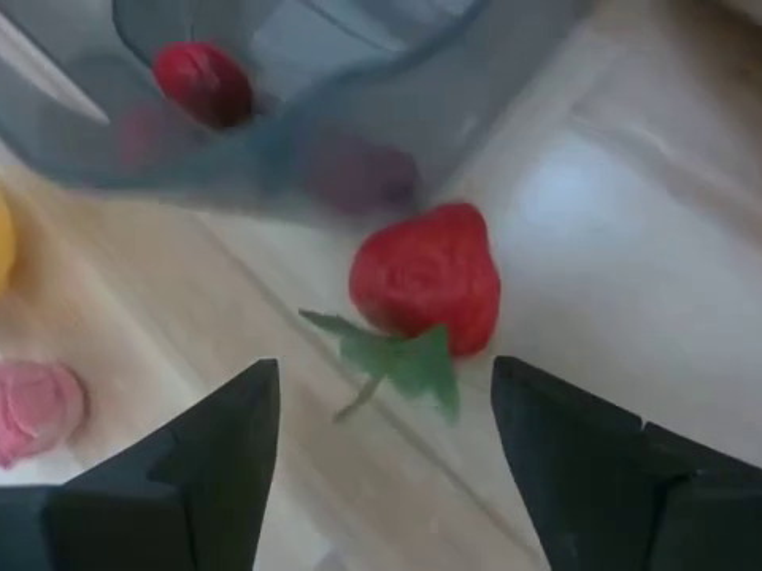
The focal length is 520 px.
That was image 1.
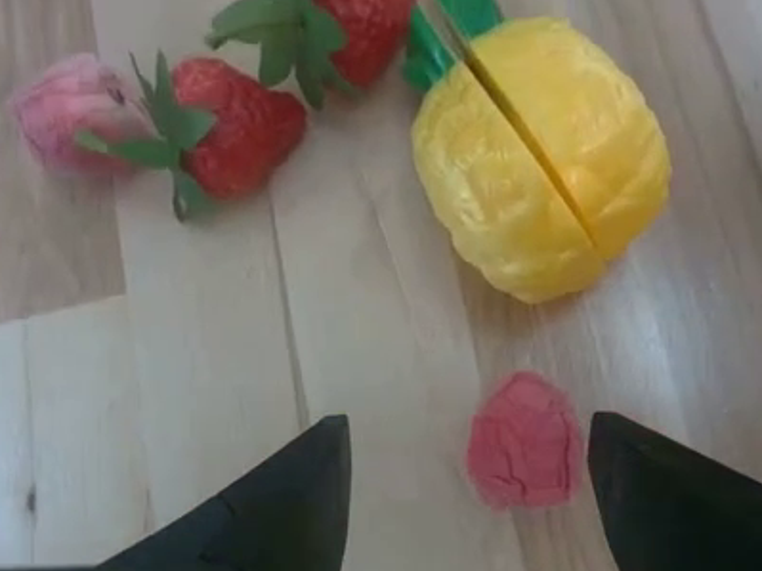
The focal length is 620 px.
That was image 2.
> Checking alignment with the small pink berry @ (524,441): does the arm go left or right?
The answer is right.
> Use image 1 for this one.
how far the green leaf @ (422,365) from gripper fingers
11 mm from the fingertips.
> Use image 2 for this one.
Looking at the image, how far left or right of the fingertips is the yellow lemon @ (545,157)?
Roughly 14 mm right.
